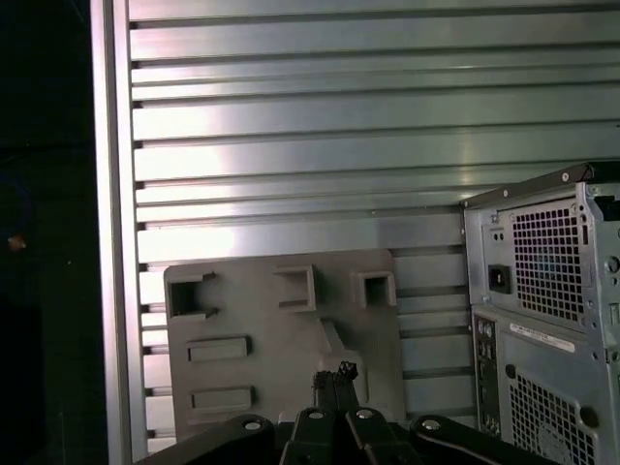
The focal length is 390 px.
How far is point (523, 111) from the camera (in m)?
0.381
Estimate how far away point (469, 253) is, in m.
0.366
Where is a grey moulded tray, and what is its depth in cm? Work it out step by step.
Location: (282, 330)
Edge pixels: (170, 350), (400, 334)
Size in the image = √((400 − 170)² + (350 − 334)²) = 231 px
True size ≈ 21.8 cm
Distance from the camera = focal length × true size / size in the image = 390 × 21.8 / 231 = 36.8 cm
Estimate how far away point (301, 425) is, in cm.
10.7
